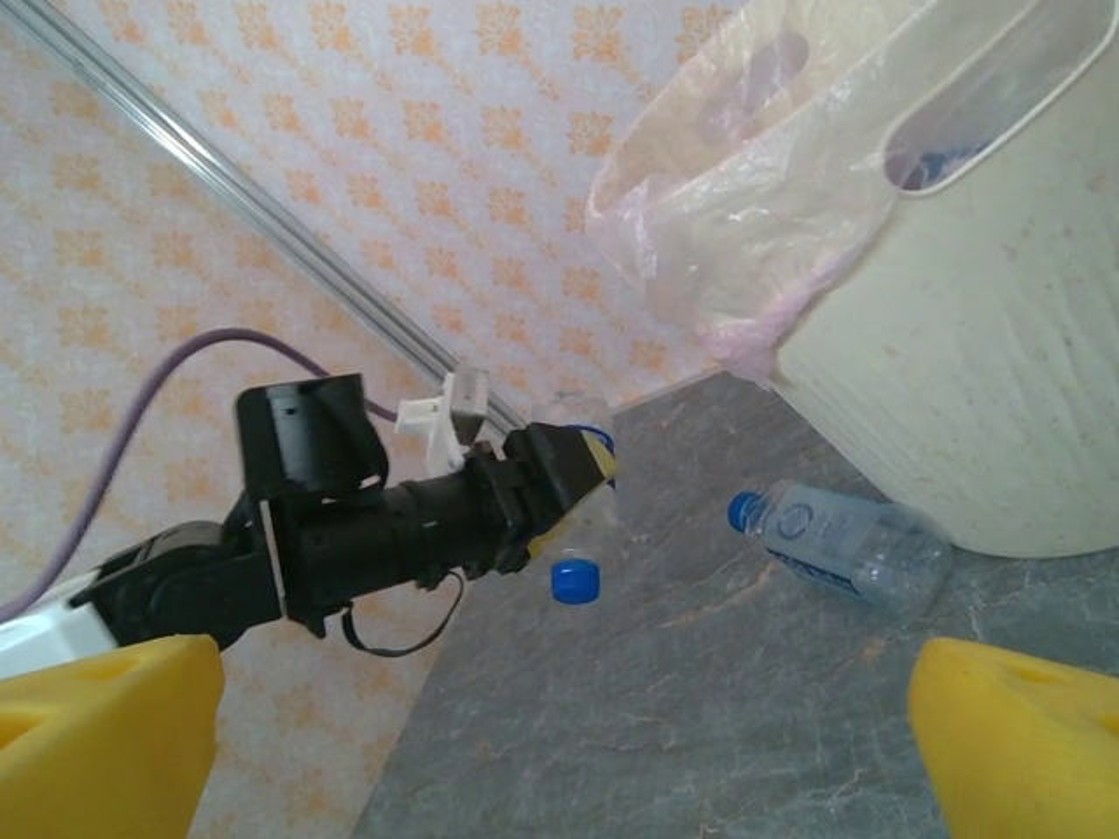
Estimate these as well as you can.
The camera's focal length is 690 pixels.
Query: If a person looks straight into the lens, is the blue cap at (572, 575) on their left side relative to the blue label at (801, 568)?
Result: no
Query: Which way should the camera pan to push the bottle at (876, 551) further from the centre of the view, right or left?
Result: left
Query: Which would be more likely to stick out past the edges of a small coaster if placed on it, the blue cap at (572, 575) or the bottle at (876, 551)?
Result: the bottle
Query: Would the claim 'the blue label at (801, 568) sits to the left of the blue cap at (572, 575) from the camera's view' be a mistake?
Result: yes
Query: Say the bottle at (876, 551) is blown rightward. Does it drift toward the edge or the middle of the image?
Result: the edge
